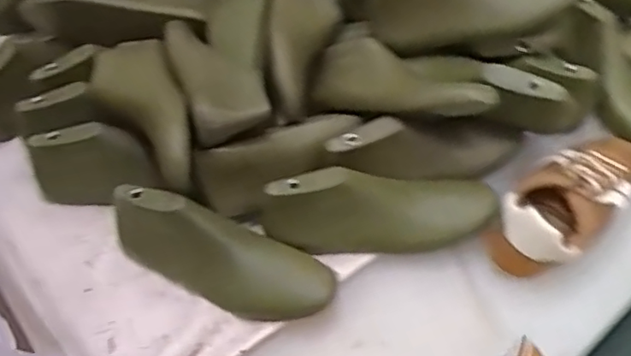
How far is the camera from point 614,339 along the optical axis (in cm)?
67.2

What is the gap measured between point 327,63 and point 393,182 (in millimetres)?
203

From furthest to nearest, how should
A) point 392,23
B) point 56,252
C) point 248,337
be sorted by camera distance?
1. point 392,23
2. point 56,252
3. point 248,337

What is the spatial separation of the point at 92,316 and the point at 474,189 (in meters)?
0.47

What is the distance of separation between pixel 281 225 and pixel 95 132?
24.9 cm

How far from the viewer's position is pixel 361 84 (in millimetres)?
799

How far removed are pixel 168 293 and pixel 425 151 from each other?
34.4 centimetres

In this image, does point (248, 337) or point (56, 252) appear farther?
point (56, 252)

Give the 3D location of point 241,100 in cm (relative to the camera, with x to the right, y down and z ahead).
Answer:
(-8.6, -9.0, 70.5)

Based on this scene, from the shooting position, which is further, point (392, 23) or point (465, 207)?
point (392, 23)

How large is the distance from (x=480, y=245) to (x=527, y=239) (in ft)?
0.18

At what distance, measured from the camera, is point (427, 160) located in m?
0.74

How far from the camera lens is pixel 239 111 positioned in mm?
682

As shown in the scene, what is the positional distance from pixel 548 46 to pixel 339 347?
0.46m

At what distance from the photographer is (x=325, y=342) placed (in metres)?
0.66

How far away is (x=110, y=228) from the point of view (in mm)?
747

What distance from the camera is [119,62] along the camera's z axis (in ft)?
2.63

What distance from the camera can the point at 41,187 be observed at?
767 mm

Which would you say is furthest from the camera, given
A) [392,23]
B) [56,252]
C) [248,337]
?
[392,23]

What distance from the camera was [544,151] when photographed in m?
0.78

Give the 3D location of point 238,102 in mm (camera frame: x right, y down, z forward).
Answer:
(-89, -87, 700)

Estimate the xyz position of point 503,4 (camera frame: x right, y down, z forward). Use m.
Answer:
(0.236, -0.218, 0.766)

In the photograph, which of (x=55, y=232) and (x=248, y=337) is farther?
(x=55, y=232)
